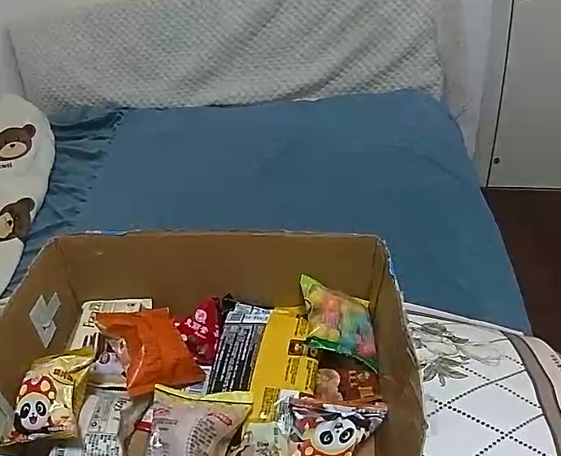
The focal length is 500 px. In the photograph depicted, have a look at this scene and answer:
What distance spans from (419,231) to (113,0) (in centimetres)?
120.0

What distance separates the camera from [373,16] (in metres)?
1.436

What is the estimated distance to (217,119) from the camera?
1497 millimetres

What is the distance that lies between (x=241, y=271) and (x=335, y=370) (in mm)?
125

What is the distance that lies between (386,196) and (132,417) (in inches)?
34.18

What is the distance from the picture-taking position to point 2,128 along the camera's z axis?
1310 mm

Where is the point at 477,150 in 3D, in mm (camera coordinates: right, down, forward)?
(725, -309, 1779)

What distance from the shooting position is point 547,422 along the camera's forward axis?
372mm

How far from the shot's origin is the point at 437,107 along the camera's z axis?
4.821 ft

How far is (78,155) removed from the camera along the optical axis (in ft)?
4.656

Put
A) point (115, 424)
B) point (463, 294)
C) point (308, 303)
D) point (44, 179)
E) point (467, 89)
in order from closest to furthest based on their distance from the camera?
point (115, 424) → point (308, 303) → point (463, 294) → point (44, 179) → point (467, 89)

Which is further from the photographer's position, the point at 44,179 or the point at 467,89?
the point at 467,89

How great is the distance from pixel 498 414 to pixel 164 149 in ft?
3.925

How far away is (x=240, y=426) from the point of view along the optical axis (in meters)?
0.361

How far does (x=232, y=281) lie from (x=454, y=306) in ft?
1.760

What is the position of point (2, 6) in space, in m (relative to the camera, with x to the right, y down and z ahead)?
(-0.949, -0.795, 1.413)

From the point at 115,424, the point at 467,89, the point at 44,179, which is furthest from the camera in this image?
the point at 467,89

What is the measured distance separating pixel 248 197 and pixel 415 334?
0.742 meters

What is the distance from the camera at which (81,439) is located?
0.348 m

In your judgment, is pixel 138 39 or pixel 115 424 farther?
pixel 138 39

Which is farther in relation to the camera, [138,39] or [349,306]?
[138,39]

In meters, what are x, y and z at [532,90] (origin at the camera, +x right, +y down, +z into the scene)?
(0.867, -0.522, 1.589)

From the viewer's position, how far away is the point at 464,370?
431 millimetres
